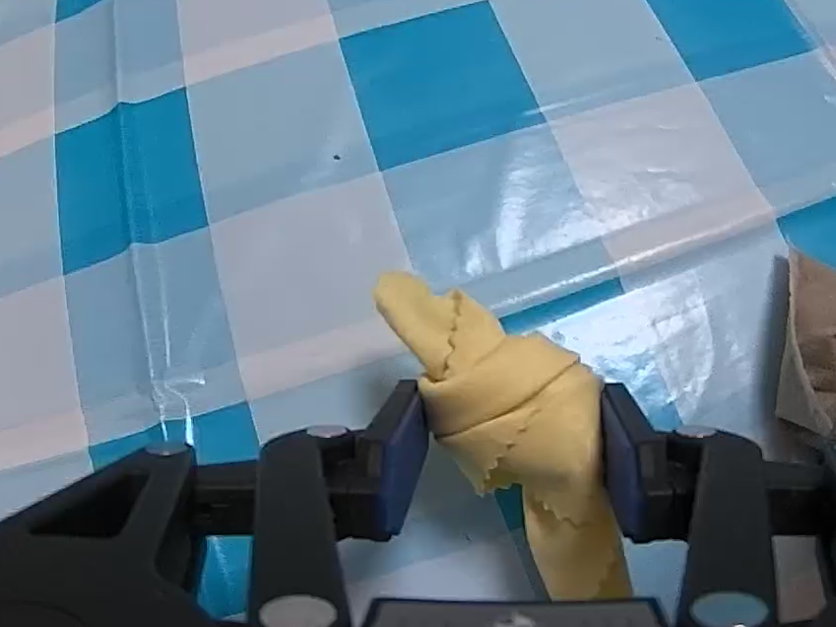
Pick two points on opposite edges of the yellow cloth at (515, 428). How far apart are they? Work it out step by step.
Real size ≈ 3.2 cm
Edge pixels: (462, 467), (592, 373)
Size in pixels = sqrt((592 - 462)^2 + (467 - 373)^2) = 160 px
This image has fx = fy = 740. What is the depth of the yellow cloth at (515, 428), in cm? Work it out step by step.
Depth = focal length * real size / size in pixels = 740 * 3.2 / 160 = 14.8 cm
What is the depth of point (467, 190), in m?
0.22
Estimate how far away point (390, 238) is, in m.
0.21
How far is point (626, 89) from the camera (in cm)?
23.9
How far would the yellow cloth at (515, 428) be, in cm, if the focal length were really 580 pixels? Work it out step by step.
Depth = focal length * real size / size in pixels = 580 * 3.2 / 160 = 11.6 cm
